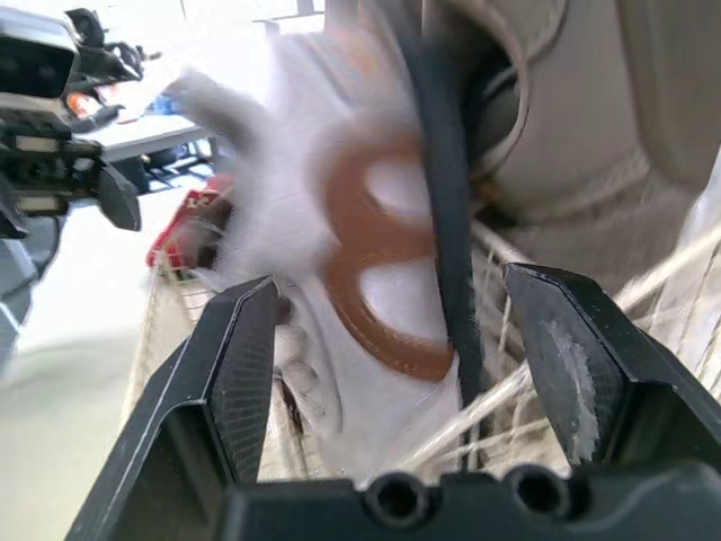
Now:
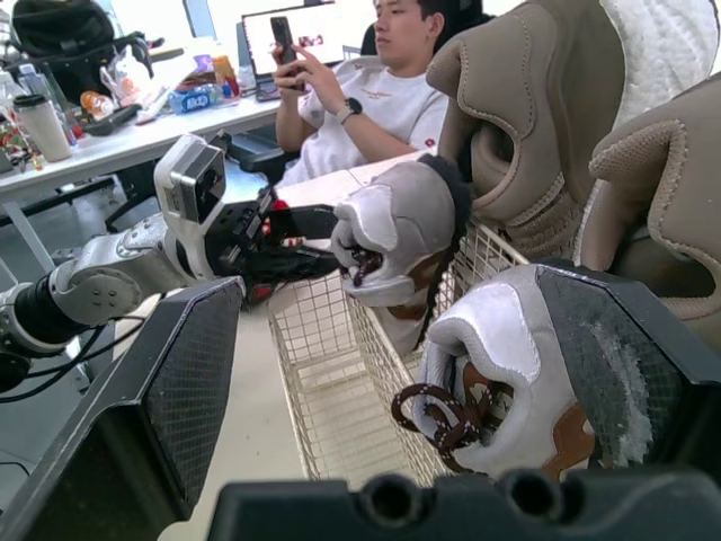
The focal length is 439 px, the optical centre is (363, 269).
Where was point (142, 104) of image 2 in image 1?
[125, 105]
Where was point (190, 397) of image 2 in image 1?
on the gripper
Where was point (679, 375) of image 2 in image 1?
on the gripper
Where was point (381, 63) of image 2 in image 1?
hidden
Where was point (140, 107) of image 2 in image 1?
[123, 108]
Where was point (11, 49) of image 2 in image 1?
out of view
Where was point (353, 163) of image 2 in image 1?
hidden
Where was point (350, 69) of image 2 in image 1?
hidden
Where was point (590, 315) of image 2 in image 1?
on the gripper
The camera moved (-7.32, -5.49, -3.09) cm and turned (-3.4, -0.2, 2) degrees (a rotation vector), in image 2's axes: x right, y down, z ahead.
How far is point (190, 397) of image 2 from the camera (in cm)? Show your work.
In image 1: it moves with the camera, so can't triangulate
Depth ≈ 7.2 cm
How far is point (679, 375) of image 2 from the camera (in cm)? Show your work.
In image 1: it moves with the camera, so can't triangulate
Depth ≈ 6.1 cm
